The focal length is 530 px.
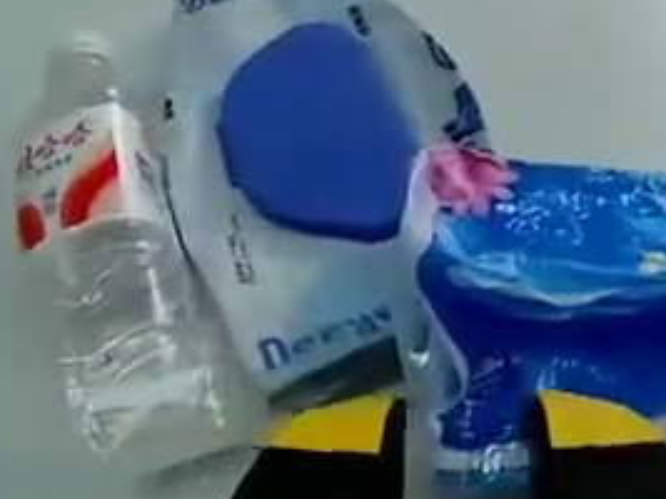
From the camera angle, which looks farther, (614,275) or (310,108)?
(310,108)

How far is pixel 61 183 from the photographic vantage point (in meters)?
0.15

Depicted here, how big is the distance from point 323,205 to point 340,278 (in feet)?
0.09

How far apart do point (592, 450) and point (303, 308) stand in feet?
0.35

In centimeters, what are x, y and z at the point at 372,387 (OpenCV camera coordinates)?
(1.2, 4.6, 17.2)

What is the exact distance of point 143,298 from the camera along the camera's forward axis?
14.6 cm

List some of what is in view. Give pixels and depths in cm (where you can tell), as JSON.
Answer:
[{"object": "blue tissue pack", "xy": [614, 315], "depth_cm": 13.0}, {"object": "water bottle", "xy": [101, 275]}, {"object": "sponge packet", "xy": [298, 170], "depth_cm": 19.8}]

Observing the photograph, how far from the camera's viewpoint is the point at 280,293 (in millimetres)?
182

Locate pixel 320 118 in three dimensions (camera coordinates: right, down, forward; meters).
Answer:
(-0.006, -0.052, 0.208)

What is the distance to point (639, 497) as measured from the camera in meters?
0.07

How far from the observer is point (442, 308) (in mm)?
131

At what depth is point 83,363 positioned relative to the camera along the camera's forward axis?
14.3 centimetres

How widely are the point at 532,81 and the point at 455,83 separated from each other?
4.4 cm

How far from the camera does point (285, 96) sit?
0.21m

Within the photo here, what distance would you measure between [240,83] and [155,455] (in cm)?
15.1

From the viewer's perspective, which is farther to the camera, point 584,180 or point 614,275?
point 584,180

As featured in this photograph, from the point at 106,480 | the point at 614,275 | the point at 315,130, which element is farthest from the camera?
the point at 315,130

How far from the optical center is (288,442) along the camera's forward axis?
0.349 ft
